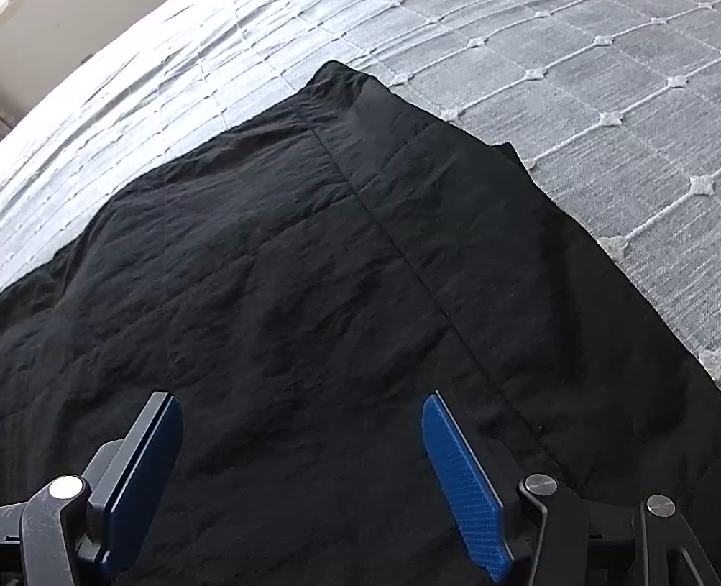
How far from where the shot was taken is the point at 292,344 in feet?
0.64

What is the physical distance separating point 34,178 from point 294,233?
0.63 m

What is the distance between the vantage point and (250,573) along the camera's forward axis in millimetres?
144

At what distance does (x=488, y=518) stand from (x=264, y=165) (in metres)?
0.25

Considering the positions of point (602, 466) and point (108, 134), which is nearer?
point (602, 466)

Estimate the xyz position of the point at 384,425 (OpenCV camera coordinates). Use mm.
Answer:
(10, 49, 160)

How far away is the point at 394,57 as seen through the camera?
0.33m

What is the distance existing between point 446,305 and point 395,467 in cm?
6.6

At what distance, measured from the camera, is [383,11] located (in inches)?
15.28

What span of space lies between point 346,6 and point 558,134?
34.3 centimetres

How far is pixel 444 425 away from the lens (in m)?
0.10

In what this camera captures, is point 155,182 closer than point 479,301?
No

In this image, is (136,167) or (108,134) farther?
(108,134)

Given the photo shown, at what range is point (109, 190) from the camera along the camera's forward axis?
1.331 ft

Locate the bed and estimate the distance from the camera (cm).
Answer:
(662, 102), 20.6 cm

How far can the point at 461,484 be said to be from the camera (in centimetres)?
8.8

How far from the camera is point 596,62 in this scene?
0.797 feet

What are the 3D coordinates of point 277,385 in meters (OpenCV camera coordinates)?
(-0.035, 0.040, 0.186)
